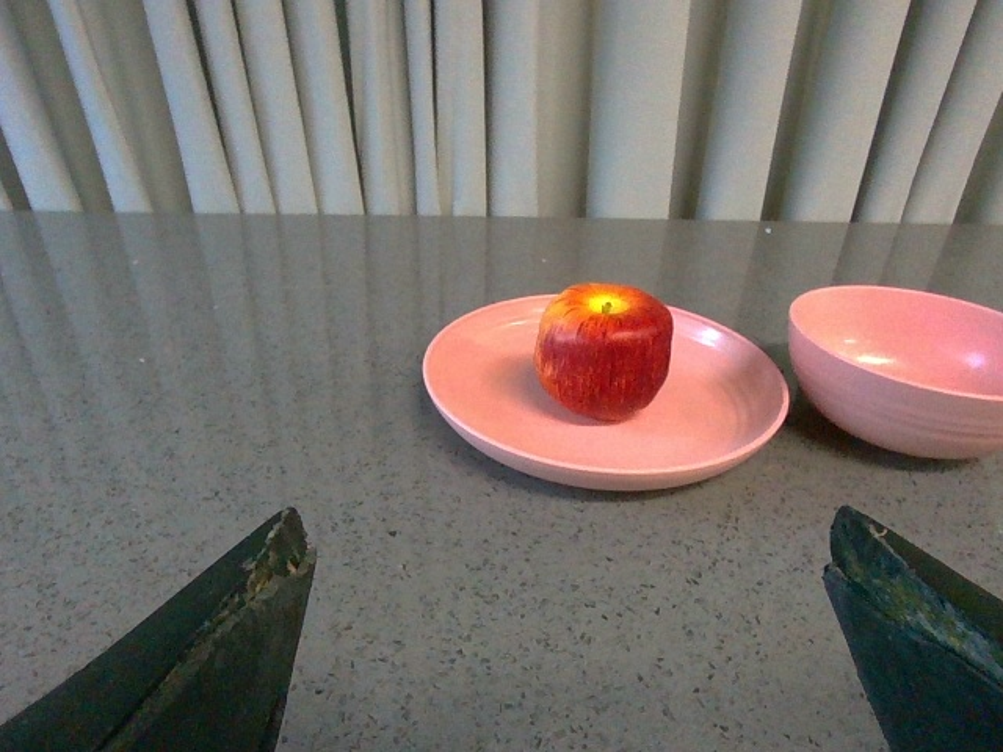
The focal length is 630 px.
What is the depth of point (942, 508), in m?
0.287
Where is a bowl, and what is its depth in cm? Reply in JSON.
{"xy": [897, 383], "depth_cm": 27.2}
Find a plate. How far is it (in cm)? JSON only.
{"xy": [718, 408], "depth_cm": 34.9}
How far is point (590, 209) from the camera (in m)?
0.740
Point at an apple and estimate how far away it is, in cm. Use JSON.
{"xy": [604, 337], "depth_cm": 29.8}
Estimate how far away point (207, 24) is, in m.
0.612
